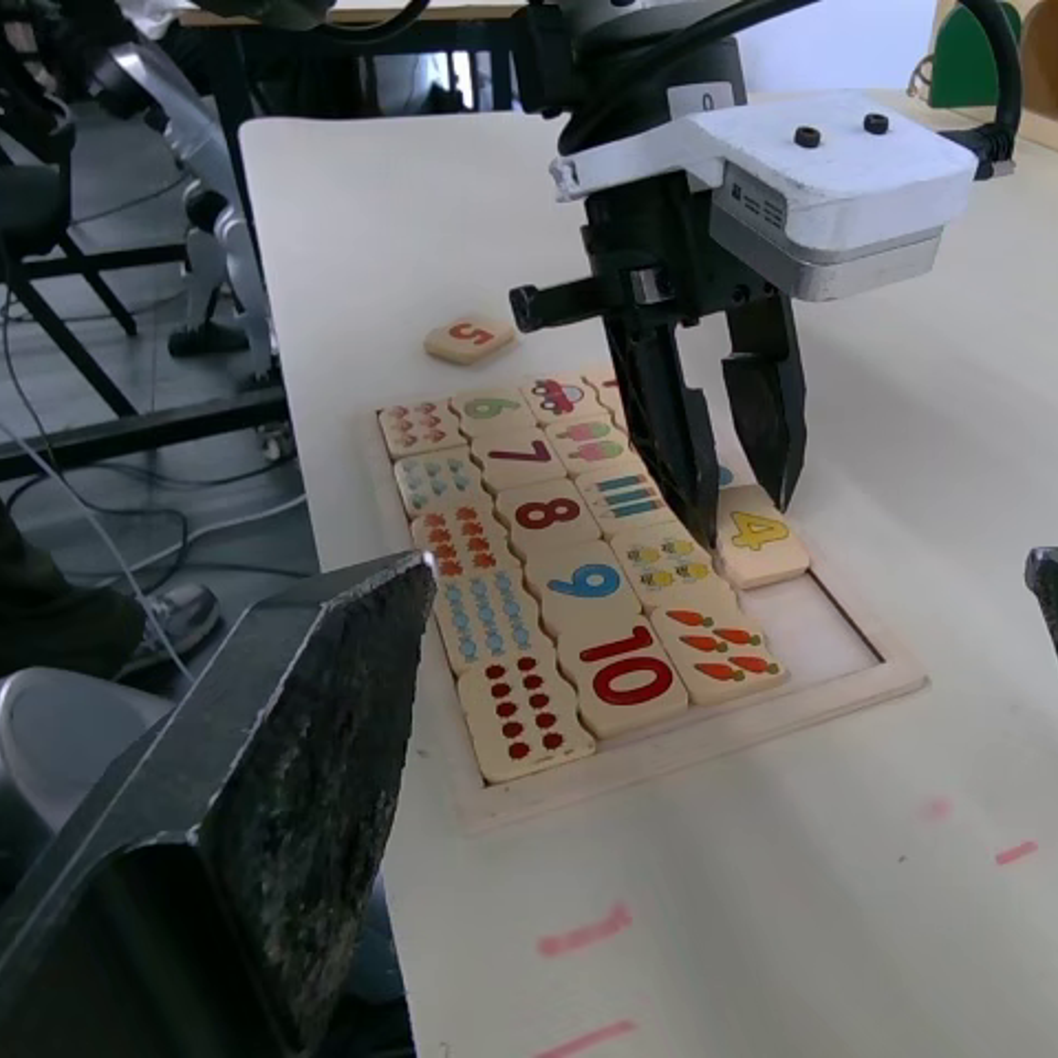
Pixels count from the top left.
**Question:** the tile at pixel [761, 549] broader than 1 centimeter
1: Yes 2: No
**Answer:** 1

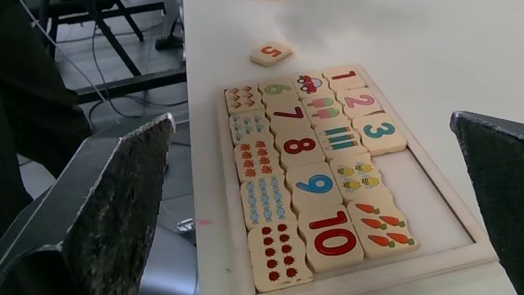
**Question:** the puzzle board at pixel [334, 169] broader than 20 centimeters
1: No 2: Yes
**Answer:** 1

